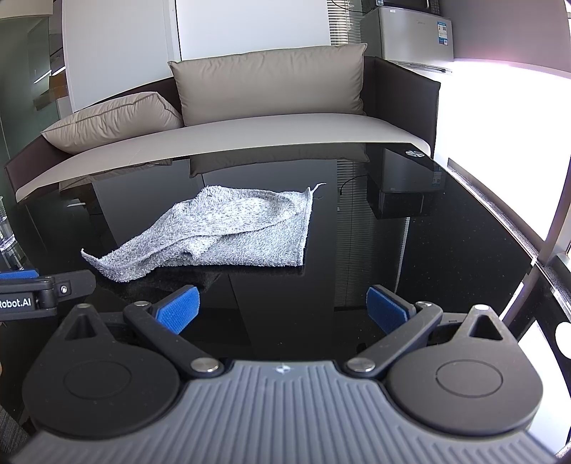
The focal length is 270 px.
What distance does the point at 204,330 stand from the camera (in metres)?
0.17

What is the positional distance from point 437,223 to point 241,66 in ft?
3.84

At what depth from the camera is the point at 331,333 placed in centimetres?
16.6

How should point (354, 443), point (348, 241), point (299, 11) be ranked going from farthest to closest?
point (299, 11)
point (348, 241)
point (354, 443)

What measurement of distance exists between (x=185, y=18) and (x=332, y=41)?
935 mm

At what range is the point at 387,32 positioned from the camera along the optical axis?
1063mm

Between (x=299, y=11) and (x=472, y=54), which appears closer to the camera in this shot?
(x=472, y=54)

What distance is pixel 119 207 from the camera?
0.38 metres

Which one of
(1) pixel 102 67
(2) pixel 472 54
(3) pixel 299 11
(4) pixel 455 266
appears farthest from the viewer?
(1) pixel 102 67

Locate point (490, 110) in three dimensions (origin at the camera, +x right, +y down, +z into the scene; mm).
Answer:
(1043, -580, 936)

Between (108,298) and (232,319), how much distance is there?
5.07 inches

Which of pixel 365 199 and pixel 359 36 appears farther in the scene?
pixel 359 36

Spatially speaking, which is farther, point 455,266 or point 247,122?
point 247,122

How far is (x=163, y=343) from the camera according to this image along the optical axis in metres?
0.06

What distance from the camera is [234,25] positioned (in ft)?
3.98

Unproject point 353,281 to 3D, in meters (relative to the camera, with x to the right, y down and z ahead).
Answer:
(0.056, 0.045, 0.204)

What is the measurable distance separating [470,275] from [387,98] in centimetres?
109.5

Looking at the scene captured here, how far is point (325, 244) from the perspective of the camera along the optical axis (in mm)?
249

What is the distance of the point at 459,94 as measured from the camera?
1.17 meters

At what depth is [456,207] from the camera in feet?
0.93

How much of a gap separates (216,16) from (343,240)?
1.64m

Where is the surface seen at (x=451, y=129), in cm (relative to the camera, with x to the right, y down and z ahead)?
(103.6, -59.3, 132.0)

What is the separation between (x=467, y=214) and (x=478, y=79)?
129.3cm
